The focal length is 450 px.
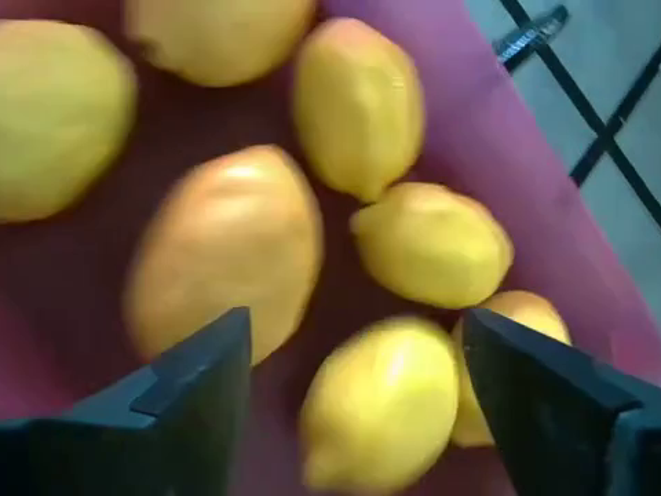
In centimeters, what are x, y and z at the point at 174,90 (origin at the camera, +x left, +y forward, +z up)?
(6.2, 17.7, 6.3)

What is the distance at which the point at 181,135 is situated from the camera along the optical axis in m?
0.18

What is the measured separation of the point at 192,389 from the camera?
0.217ft

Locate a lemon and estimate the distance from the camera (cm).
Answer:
[378,400], 14.9 cm

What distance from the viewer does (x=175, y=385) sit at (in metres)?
0.07

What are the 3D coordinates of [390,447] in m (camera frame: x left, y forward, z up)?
(-0.020, 0.148, -0.066)

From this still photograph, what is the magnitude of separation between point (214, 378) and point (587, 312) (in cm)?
21.3

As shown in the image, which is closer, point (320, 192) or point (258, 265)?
point (258, 265)

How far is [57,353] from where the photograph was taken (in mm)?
153

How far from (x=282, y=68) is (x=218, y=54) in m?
0.05

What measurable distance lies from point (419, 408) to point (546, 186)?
0.11 m

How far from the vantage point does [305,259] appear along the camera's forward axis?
0.478 ft

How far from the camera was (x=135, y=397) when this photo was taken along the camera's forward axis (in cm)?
6.2

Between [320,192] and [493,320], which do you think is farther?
[320,192]

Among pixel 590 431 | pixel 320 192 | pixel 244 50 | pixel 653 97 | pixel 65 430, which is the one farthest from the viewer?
pixel 653 97

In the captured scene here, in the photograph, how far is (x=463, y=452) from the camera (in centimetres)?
21.3

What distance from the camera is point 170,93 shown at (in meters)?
0.18

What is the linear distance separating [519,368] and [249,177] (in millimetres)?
93
